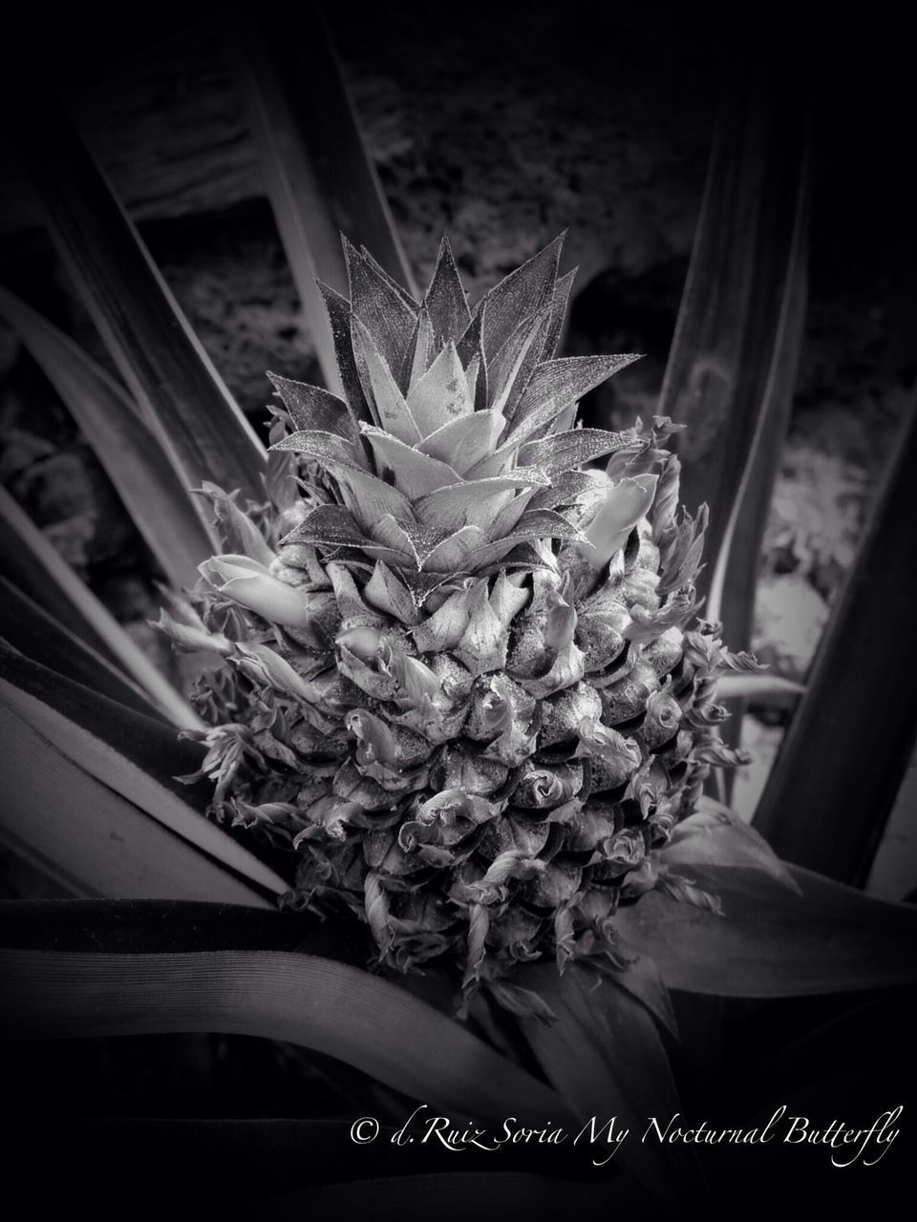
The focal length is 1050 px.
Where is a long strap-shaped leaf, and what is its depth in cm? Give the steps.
Pixel: (742, 324)
Endpoints: (733, 646), (762, 51)
Apparent size = sqrt((762 - 733)^2 + (646 - 51)^2) = 596 px
Actual size ≈ 13.5 cm
Depth = focal length * actual size / apparent size = 1050 * 13.5 / 596 = 23.8 cm
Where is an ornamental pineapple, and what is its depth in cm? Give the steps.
Pixel: (462, 636)
Endpoints: (444, 244), (511, 1008)
Apparent size = sqrt((511 - 444)^2 + (1008 - 244)^2) = 767 px
Actual size ≈ 12.3 cm
Depth = focal length * actual size / apparent size = 1050 * 12.3 / 767 = 16.8 cm
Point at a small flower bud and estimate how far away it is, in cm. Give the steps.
Pixel: (257, 589)
Endpoints: (204, 561), (310, 620)
Apparent size = sqrt((310 - 204)^2 + (620 - 561)^2) = 121 px
Actual size ≈ 1.9 cm
Depth = focal length * actual size / apparent size = 1050 * 1.9 / 121 = 16.5 cm
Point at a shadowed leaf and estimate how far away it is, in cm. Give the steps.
Pixel: (138, 313)
Endpoints: (23, 108), (258, 500)
Apparent size = sqrt((258 - 23)^2 + (500 - 108)^2) = 457 px
Actual size ≈ 10.1 cm
Depth = focal length * actual size / apparent size = 1050 * 10.1 / 457 = 23.2 cm
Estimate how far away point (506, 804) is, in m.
0.167
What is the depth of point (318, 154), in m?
0.233
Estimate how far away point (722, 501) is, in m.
0.240
